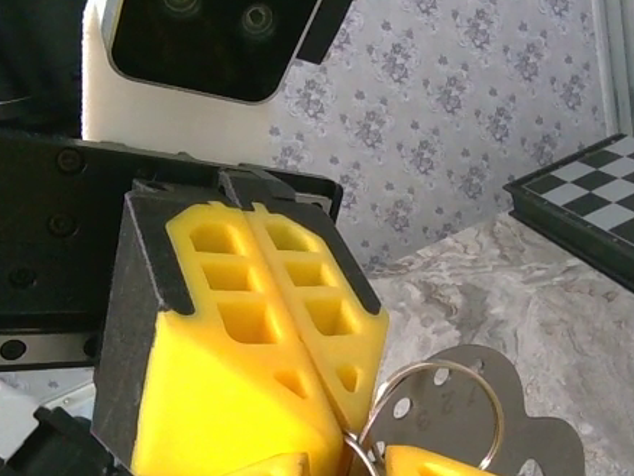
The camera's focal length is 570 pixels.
How far is the spot at (10, 5) from the spot at (230, 232)? Use mm. Return JSON. -> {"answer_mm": 110}
Based on this photo, what's the distance between the spot at (89, 94) and the spot at (99, 16)? Use mm. Return JSON. -> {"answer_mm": 18}
what is distance of the spot at (410, 172) to the camera
Use mm. Return JSON. -> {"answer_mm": 770}
Camera-to-spot at (10, 5) range? Use mm. Return JSON. -> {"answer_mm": 174}
Is the spot at (89, 94) farther from the camera than the spot at (117, 279)? Return JSON. -> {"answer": true}
Work out how far the spot at (246, 266) is from the spot at (410, 172). Use mm. Return JSON. -> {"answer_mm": 675}
